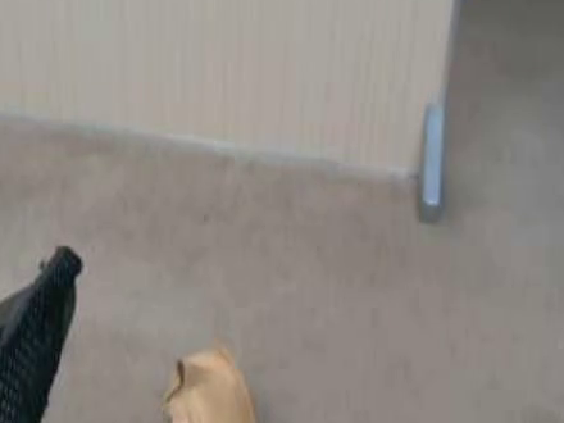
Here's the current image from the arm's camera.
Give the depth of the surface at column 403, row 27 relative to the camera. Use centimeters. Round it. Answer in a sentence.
Relative to the camera, the surface at column 403, row 27 sits at a depth of 112 cm.
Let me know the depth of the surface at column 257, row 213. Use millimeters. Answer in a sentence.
Seen from the camera, the surface at column 257, row 213 lies at a depth of 1028 mm.
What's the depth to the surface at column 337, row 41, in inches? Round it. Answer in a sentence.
Measured from the camera, the surface at column 337, row 41 is 45 in away.
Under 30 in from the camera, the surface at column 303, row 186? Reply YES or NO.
NO
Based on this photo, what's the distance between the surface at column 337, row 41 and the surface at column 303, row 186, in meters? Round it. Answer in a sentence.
As the crow flies, the surface at column 337, row 41 to the surface at column 303, row 186 is 0.20 m.
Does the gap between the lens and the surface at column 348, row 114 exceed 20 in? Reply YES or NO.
YES
